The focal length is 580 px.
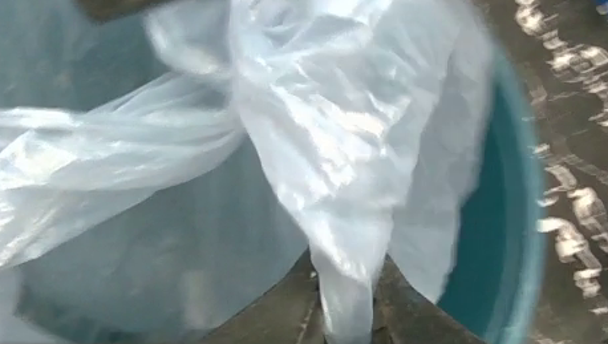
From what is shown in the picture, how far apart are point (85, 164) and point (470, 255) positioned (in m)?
0.15

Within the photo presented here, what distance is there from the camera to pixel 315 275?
0.364 ft

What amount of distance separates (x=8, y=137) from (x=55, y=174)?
0.01 metres

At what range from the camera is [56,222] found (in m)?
0.13

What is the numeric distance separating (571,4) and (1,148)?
1.874 feet

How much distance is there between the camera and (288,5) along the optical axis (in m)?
0.11

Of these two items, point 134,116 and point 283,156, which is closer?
point 283,156

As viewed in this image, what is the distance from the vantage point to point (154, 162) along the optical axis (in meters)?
0.13

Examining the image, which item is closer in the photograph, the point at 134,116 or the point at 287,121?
the point at 287,121

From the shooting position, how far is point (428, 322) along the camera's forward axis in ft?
0.28

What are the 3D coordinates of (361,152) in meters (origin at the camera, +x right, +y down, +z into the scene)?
(0.012, -0.004, 0.112)

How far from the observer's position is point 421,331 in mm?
83

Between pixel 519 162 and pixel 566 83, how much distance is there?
0.38 metres

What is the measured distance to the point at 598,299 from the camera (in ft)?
1.56

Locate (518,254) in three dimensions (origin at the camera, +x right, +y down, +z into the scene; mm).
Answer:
(77, 30, 200)

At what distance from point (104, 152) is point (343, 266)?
59mm

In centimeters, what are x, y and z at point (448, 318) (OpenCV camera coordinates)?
(2.3, 2.3, 8.9)

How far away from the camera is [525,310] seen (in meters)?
0.19

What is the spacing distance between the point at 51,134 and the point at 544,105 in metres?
0.49

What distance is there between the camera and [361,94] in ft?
0.38
